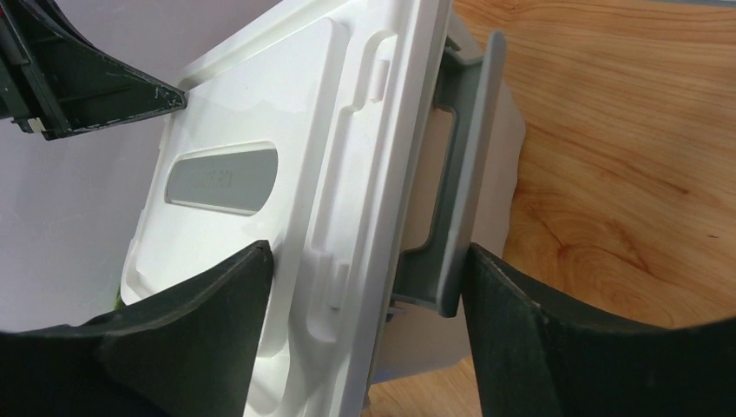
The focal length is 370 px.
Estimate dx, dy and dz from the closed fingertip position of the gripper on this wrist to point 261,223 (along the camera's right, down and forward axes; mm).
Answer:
(-40, -10, 17)

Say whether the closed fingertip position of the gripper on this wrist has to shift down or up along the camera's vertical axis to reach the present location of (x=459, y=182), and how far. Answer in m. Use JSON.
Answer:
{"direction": "up", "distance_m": 0.026}

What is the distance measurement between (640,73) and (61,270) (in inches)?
28.23

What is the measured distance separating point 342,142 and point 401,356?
9.4cm

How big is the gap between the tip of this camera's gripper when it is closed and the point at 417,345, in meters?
0.057

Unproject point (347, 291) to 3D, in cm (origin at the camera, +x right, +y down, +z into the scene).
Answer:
(-0.5, 2.8, 12.2)

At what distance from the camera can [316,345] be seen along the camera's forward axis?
125 mm

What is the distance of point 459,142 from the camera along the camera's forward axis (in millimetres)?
136

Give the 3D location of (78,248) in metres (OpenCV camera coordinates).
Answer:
(-0.421, 0.061, 0.543)

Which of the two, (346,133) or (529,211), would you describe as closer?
(346,133)

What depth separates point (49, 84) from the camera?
0.248 metres

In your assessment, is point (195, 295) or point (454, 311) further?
point (454, 311)

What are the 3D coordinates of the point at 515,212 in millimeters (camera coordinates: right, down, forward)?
(102, 4, 249)

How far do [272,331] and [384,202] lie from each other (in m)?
0.068

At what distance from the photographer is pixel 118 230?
559 mm

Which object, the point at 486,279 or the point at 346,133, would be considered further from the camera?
the point at 346,133

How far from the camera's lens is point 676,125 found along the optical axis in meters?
0.198

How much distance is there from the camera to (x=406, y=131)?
12.6 centimetres

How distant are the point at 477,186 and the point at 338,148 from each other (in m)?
0.052

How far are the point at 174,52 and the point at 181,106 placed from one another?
243 mm

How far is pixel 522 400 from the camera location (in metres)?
0.086

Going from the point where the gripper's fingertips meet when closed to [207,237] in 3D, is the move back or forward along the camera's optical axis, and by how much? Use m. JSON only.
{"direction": "forward", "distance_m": 0.057}

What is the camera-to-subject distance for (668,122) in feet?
0.658

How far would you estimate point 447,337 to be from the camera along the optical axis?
188 millimetres

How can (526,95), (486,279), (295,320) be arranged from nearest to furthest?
(486,279) → (295,320) → (526,95)

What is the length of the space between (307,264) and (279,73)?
0.107 m

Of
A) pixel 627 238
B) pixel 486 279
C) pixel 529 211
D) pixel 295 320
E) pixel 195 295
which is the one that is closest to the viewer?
pixel 195 295
